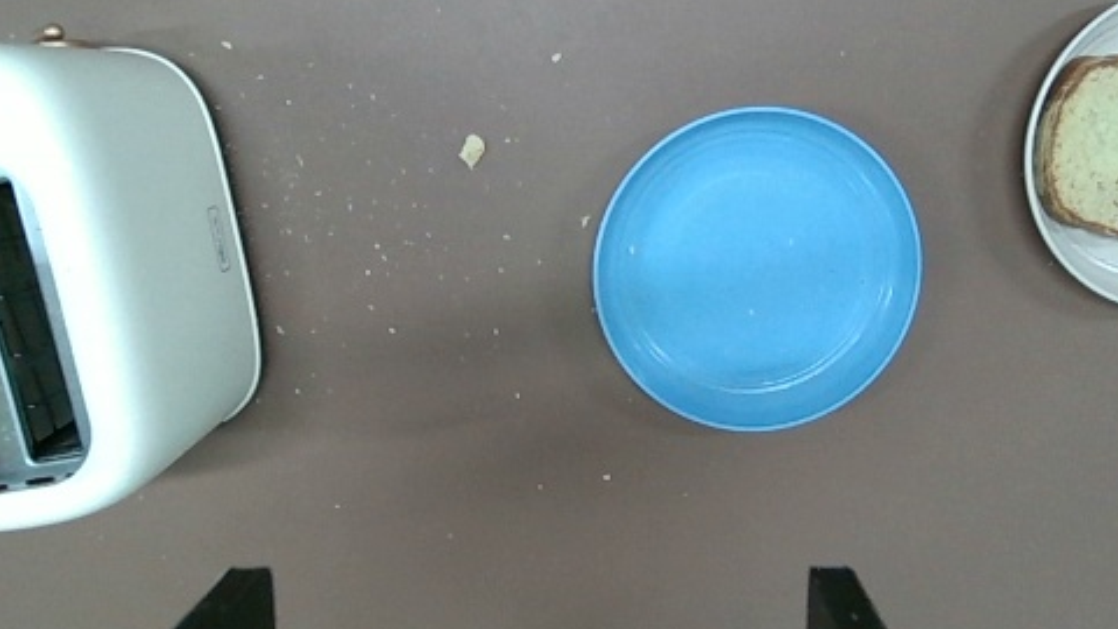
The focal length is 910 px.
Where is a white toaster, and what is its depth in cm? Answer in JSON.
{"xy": [59, 171], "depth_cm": 39.1}
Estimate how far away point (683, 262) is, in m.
0.561
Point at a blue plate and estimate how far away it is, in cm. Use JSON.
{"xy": [758, 252], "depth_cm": 56.2}
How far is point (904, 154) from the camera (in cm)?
55.9
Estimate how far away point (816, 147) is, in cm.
54.4
